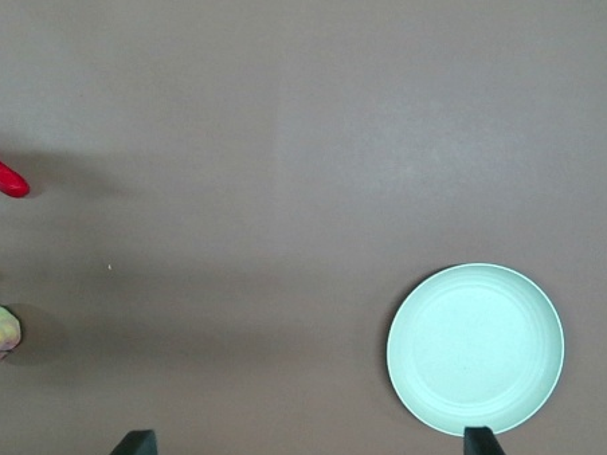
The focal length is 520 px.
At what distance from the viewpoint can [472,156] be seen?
64.1 centimetres

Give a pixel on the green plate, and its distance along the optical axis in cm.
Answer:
(473,348), 64.5 cm

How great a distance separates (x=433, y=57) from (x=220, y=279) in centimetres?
38.5

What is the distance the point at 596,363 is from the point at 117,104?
696 mm

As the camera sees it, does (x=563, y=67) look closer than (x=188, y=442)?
Yes

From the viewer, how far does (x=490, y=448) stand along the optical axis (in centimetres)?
12.6

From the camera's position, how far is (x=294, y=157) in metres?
0.657

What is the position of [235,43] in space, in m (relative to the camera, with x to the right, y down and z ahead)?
(-0.082, -0.226, 0.656)

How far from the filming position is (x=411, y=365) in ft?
2.125

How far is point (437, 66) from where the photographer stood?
63.9 cm

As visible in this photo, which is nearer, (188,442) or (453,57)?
(453,57)

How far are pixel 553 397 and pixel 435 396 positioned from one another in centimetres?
15.8

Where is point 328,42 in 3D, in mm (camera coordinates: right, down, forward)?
(31, -228, 648)

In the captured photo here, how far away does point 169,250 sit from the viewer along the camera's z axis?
2.210 ft

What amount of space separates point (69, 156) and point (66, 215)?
0.074 m

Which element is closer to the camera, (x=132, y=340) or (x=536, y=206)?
(x=536, y=206)

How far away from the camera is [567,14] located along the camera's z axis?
62.5 cm

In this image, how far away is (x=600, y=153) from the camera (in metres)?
0.629
